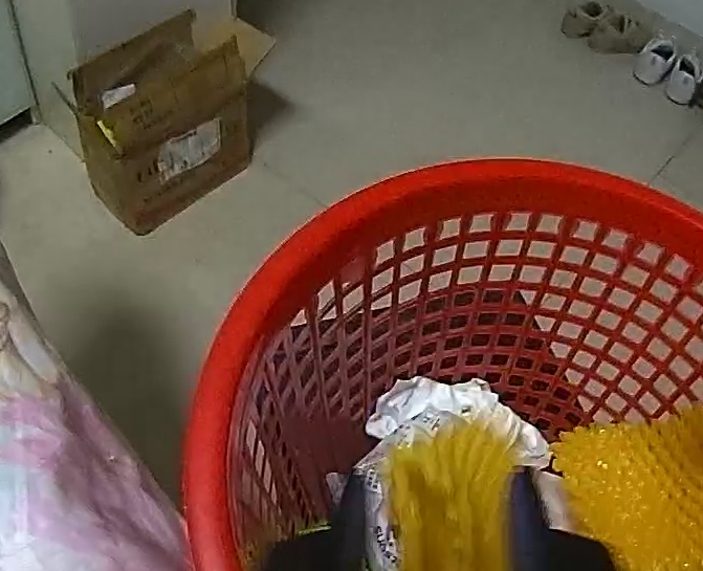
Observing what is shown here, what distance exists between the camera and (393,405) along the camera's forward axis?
25.6cm

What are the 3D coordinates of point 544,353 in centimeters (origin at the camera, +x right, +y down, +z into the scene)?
(7.8, 2.7, 25.3)

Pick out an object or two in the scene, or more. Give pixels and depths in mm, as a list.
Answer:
- red basket (543, 309): 240 mm

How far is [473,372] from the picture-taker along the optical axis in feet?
0.877

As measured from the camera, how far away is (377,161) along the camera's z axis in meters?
1.186

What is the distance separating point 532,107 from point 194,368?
911 millimetres

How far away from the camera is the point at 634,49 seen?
152.9 centimetres

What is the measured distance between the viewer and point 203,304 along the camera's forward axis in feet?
3.173

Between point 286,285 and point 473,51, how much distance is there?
4.730 ft

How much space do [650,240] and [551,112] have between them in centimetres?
123.3

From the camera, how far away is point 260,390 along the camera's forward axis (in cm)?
16.2

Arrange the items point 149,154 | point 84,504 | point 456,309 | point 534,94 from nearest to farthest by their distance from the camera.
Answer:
point 84,504, point 456,309, point 149,154, point 534,94

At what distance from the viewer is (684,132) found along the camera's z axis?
1.349 metres

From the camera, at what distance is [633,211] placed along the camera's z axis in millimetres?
203

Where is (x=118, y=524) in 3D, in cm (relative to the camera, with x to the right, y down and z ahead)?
(-5.3, 5.2, 13.2)

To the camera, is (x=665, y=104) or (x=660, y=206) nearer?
(x=660, y=206)

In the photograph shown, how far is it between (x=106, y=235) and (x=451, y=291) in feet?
3.065

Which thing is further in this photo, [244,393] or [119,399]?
[119,399]
